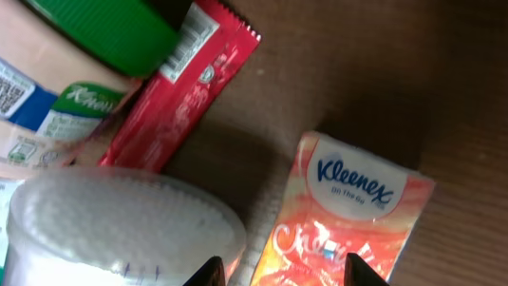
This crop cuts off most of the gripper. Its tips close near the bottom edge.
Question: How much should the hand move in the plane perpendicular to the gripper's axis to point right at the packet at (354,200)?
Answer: 1.1 in to the right and 0.5 in up.

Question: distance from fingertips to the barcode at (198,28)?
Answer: About 4.4 in.

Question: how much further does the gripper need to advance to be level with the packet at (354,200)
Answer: About 1.1 in.

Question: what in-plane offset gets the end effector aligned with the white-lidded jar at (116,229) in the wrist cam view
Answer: 2.2 in to the left and 0.4 in up.

